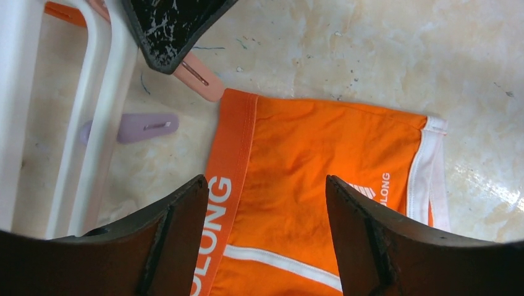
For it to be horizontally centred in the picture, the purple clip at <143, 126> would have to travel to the right.
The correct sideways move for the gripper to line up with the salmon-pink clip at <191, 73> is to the left.
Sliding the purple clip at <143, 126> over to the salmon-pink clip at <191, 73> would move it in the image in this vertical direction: up.
